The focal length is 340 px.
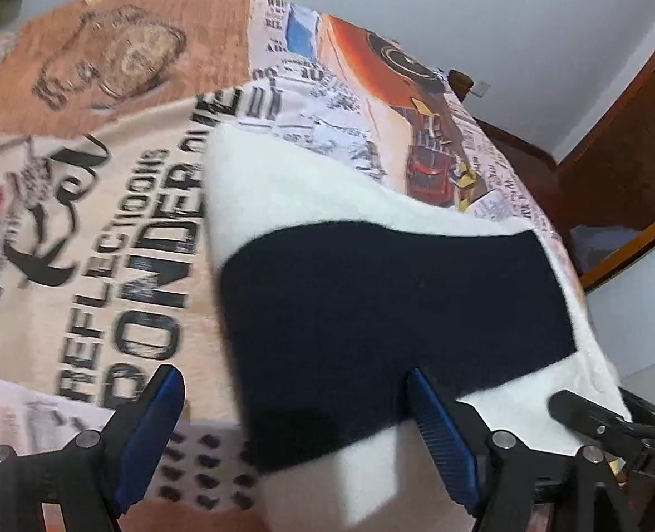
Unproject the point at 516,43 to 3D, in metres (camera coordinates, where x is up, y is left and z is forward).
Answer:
(1.069, -0.937, 1.200)

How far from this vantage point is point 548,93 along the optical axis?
1.460 m

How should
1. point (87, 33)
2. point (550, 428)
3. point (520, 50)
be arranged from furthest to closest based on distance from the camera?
point (520, 50)
point (87, 33)
point (550, 428)

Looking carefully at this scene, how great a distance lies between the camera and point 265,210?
160 mm

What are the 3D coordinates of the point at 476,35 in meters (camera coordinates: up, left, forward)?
(1.041, -0.699, 1.187)

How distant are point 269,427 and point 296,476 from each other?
0.021 meters

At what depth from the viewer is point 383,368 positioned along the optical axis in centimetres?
12.4

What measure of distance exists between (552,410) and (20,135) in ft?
1.754

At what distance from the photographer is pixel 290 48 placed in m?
0.434

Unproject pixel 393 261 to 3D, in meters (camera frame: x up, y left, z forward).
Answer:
(0.002, -0.030, 0.156)

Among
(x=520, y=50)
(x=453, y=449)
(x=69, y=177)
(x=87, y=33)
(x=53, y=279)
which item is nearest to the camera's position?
(x=453, y=449)

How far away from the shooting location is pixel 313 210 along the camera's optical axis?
0.166 m

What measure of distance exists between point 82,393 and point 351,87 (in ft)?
1.188

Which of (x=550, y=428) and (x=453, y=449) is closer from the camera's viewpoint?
(x=453, y=449)

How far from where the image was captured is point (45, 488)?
0.146 feet

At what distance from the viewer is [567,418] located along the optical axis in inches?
5.56

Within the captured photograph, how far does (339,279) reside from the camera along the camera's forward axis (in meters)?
0.141

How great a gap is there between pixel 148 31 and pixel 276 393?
0.497 meters

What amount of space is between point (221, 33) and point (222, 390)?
1.549 ft

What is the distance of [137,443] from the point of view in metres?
0.068

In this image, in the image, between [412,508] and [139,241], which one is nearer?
[412,508]

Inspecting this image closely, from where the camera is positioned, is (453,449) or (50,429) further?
(50,429)

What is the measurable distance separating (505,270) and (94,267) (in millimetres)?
244
